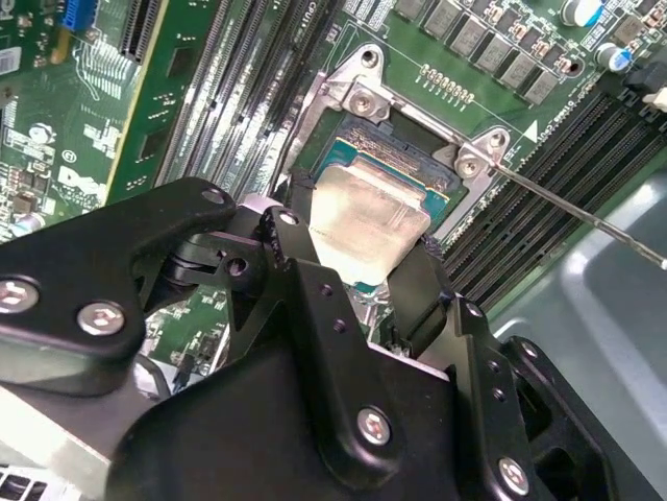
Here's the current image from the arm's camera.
> between point (303, 440) and point (491, 214) which is further from camera
point (491, 214)
> Would you say point (128, 254) sits under 15 cm away from the camera? Return a boolean.
true
> Looking at this photo, what's the depth of point (168, 431) (centimeters)? Digits only.
5.4
> Find the real distance, not the image one, between point (235, 333) and point (168, 431). Answer in centimeters. Digits only.
4.9
